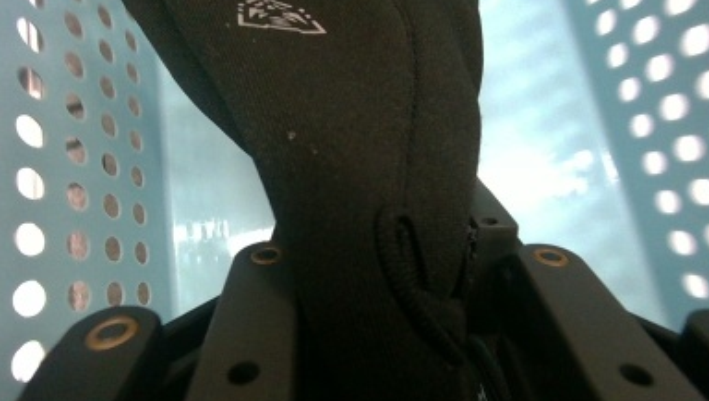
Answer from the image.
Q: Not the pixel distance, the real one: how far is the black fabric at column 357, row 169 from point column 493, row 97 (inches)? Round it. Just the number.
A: 5
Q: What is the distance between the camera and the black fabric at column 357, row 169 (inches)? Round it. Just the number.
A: 3
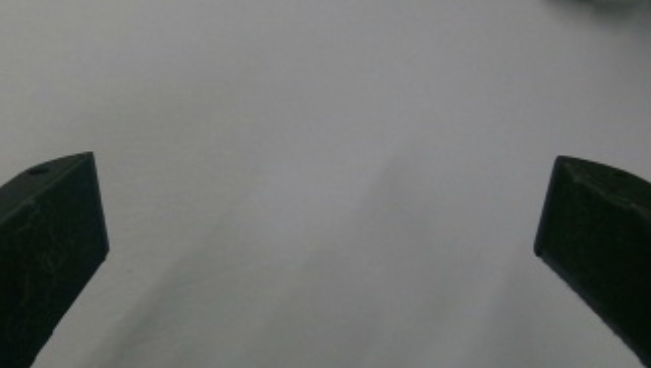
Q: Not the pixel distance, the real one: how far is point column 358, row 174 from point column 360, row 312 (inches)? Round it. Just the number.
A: 2
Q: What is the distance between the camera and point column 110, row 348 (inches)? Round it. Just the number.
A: 4
